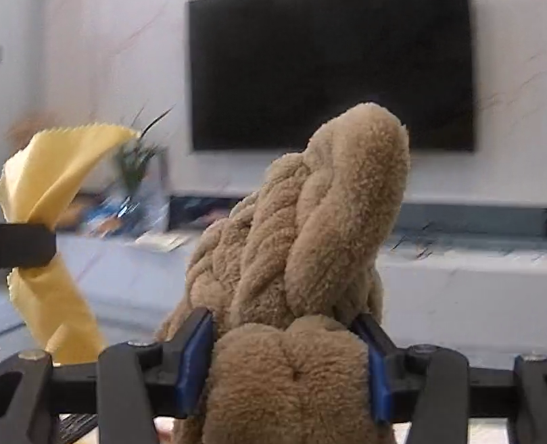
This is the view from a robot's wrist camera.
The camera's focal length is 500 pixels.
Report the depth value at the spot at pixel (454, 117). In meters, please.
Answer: ~1.690 meters.
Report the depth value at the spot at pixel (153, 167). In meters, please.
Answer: ~2.330 meters.
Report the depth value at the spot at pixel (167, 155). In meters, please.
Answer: ~2.303 meters.
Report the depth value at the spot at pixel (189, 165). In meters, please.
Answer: ~2.266 meters.
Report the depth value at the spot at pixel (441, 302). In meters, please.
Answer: ~1.697 meters.
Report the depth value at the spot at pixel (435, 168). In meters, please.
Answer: ~1.851 meters.
